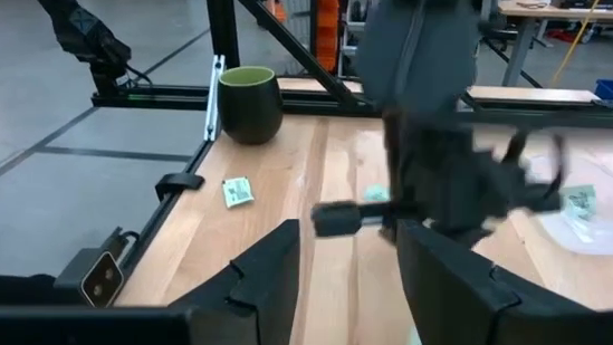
depth at the spot at pixel x=132, y=139:
8 feet
closer to viewer the spot at pixel x=13, y=157 vs the spot at pixel x=494, y=241:
the spot at pixel x=494, y=241
the spot at pixel x=308, y=3 depth from viewpoint:
8 feet
direct distance the spot at pixel x=521, y=39–the spot at pixel x=13, y=157:
10 feet
estimated depth of the spot at pixel x=190, y=47:
12 feet
